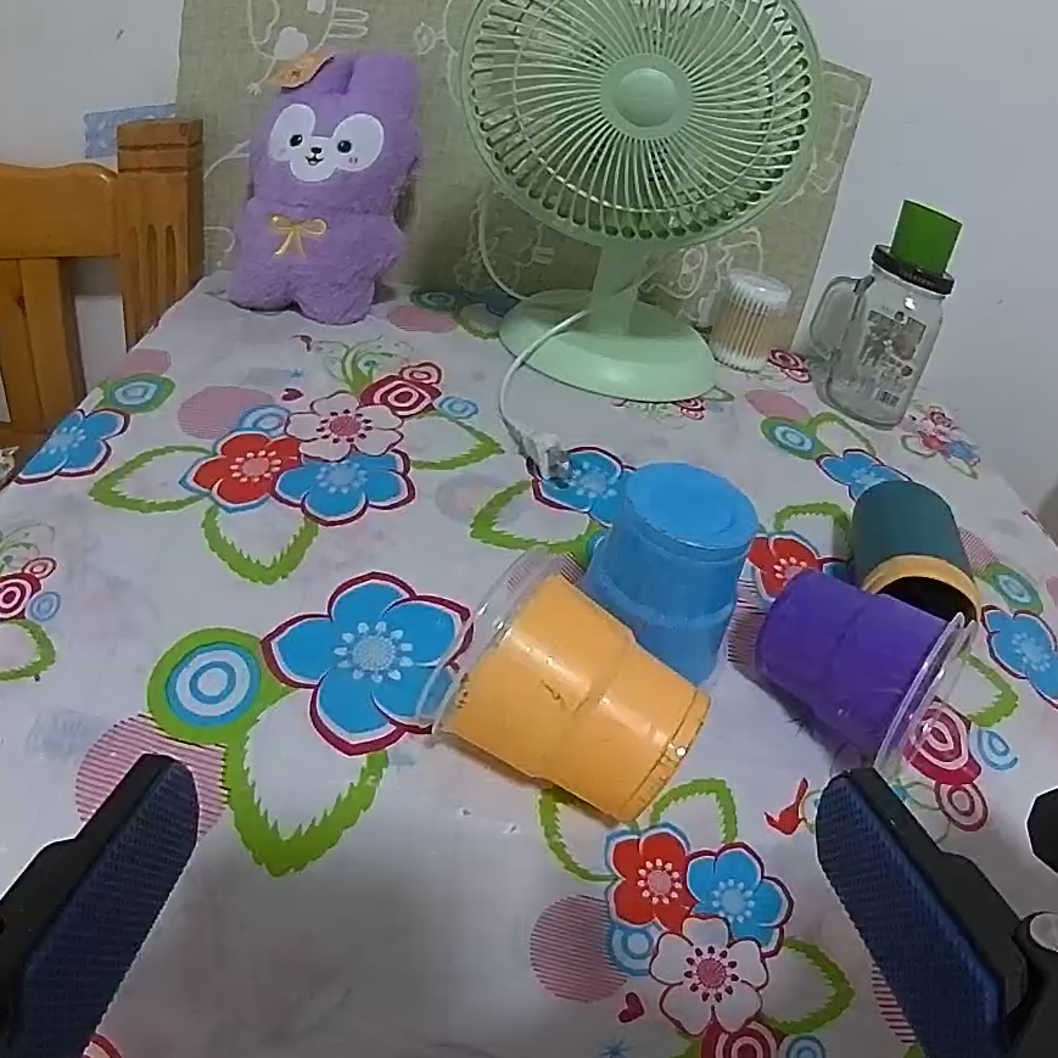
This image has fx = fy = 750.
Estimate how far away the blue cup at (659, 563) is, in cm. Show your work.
Actual size ≈ 5.6 cm
Endpoints: (596, 544), (736, 587)
Apparent size = sqrt((736 - 596)^2 + (587 - 544)^2) = 146 px
Depth = focal length * actual size / apparent size = 750 * 5.6 / 146 = 28.8 cm
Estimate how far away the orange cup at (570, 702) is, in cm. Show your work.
Actual size ≈ 5.9 cm
Endpoints: (530, 776), (616, 619)
Apparent size = sqrt((616 - 530)^2 + (776 - 619)^2) = 179 px
Depth = focal length * actual size / apparent size = 750 * 5.9 / 179 = 24.7 cm
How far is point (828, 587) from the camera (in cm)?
29.4
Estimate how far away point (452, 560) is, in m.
0.354
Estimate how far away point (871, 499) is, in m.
0.386
